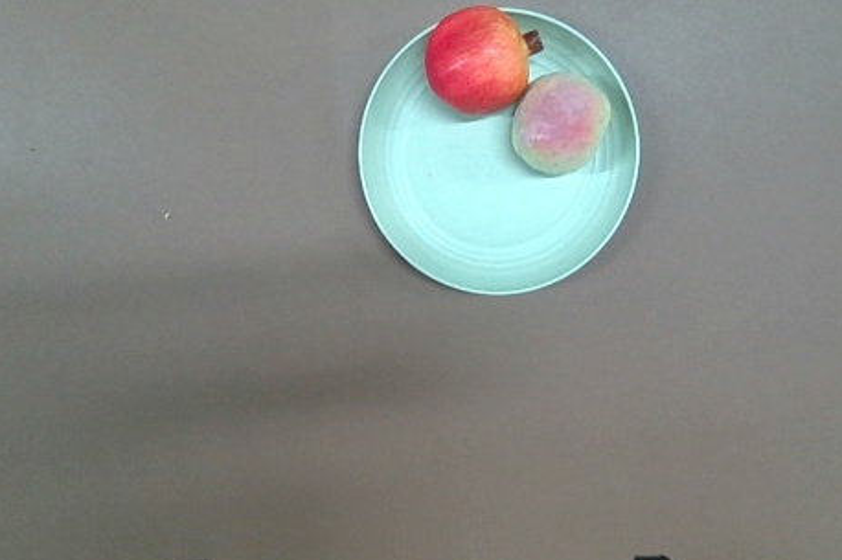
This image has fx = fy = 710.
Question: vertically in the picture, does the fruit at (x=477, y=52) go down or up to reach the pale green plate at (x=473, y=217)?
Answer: down

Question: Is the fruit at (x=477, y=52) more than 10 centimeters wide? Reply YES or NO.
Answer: NO

